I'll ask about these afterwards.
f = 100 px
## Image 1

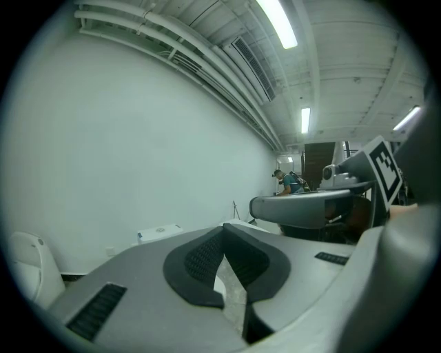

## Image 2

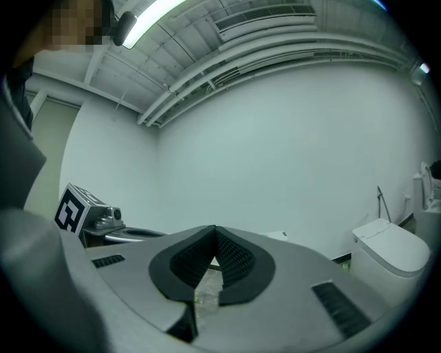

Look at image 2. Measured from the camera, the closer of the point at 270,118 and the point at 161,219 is the point at 270,118.
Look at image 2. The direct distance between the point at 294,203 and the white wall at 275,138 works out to 0.680 metres.
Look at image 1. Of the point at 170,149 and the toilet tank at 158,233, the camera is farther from the point at 170,149.
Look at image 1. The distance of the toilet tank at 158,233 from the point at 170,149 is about 0.810 metres.
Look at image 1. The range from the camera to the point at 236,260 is 0.082 metres.
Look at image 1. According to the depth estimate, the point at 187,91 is 1.140 metres from the camera.
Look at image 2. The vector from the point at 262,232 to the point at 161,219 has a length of 1.632 metres.
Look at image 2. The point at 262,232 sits 0.948 metres from the camera.
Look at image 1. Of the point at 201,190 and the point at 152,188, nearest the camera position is the point at 152,188.
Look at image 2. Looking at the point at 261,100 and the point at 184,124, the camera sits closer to the point at 261,100.
